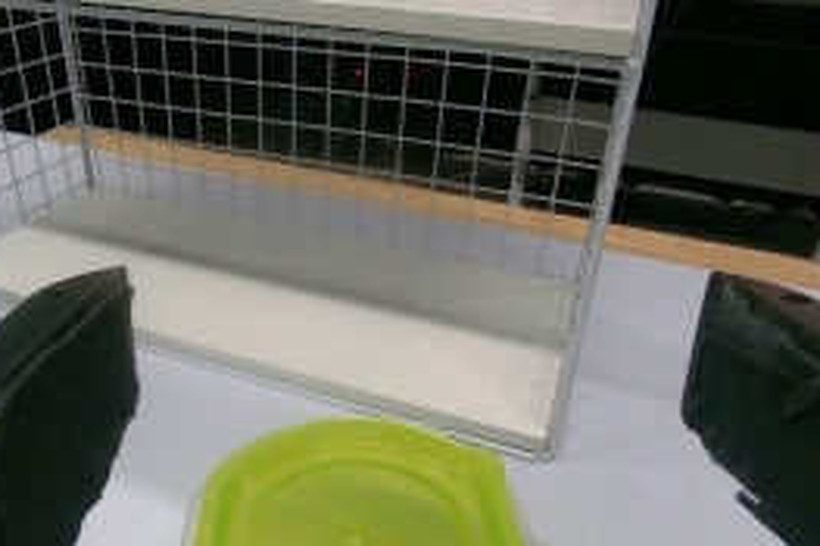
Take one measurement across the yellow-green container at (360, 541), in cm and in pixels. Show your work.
Physical span ≈ 10.5 cm
Edges: (188, 533), (522, 533)
Span in pixels = 522 - 188 = 334 px
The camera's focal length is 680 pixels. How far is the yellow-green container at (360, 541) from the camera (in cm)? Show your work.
Distance from the camera = focal length · physical span / span in pixels = 680 · 10.5 / 334 = 21.4 cm
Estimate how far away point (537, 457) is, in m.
0.32
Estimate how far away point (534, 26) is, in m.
0.24
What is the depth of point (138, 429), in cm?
33.8
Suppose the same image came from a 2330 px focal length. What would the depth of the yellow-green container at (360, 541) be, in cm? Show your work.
Distance from the camera = focal length · physical span / span in pixels = 2330 · 10.5 / 334 = 73.2 cm
